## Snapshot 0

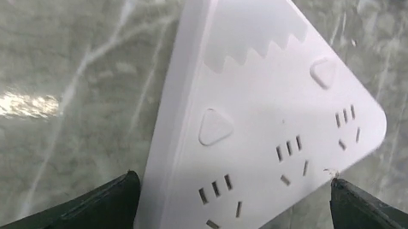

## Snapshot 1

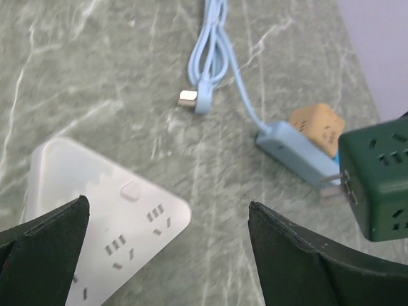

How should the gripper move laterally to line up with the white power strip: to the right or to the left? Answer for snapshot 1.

Left

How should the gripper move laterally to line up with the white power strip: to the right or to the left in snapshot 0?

Right

